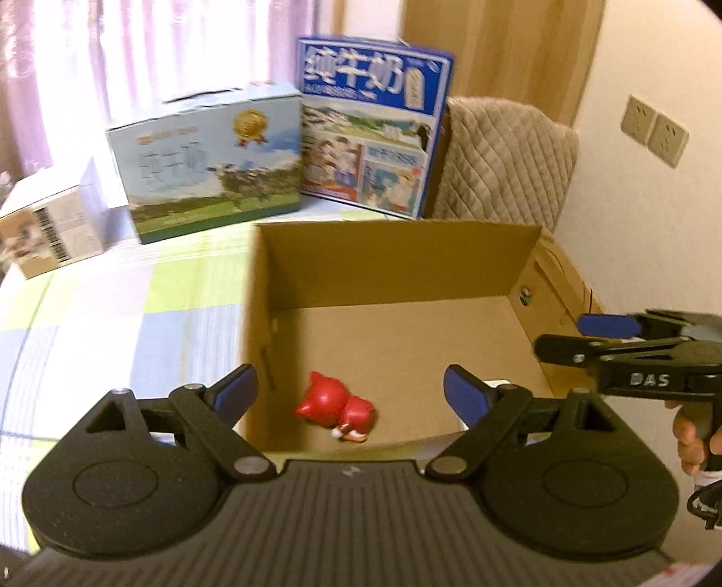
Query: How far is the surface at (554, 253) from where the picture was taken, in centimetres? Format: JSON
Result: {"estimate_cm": 34.4}
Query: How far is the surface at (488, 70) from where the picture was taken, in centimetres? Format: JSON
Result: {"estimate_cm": 52.3}
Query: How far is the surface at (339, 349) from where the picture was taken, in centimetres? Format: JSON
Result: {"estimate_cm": 37.7}
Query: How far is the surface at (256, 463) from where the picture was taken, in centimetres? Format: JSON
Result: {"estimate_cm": 6.1}
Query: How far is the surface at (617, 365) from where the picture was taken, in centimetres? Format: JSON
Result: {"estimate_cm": 12.9}
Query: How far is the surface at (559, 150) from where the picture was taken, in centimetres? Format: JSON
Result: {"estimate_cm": 63.6}
